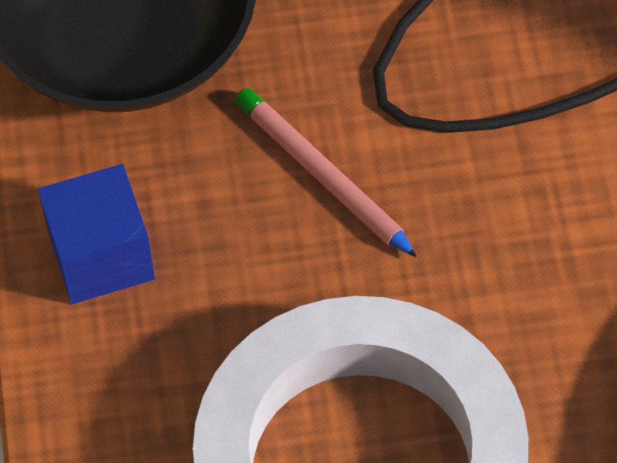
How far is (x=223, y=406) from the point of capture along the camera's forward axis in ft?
2.71

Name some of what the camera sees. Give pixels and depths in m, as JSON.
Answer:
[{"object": "pen", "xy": [323, 170], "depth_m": 0.891}]

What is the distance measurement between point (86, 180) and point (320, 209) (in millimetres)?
89

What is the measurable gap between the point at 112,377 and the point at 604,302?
7.05 inches

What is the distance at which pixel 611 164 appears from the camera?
2.947 ft

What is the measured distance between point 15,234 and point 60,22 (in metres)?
0.09

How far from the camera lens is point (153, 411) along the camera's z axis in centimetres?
85.1

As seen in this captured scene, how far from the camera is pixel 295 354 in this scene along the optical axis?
2.738ft

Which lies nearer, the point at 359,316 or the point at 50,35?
the point at 359,316

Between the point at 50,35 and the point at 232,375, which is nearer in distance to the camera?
the point at 232,375

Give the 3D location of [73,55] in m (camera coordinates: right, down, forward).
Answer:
(-0.090, -0.068, 0.924)

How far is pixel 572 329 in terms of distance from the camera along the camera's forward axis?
0.86 m

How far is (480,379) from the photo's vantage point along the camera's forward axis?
82.8 centimetres

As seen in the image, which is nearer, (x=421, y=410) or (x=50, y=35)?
(x=421, y=410)

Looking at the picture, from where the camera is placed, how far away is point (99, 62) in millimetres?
922

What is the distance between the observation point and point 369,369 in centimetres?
85.2

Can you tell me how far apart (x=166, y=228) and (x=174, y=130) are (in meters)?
0.04

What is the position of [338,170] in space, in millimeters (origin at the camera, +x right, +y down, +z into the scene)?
(11, -23, 892)
